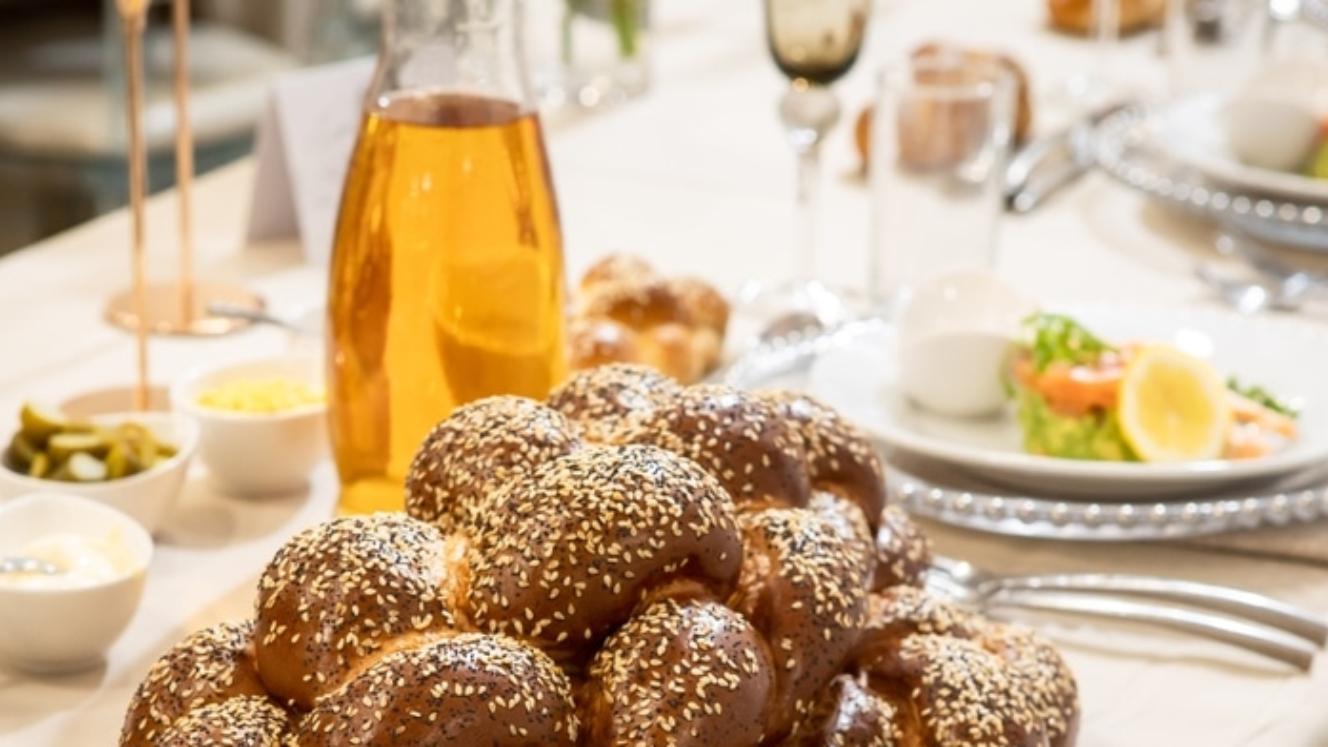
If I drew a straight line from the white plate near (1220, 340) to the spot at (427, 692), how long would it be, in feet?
2 feet
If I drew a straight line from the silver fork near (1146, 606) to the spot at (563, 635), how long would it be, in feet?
1 foot
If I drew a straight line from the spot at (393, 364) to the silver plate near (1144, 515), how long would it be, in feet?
1 foot
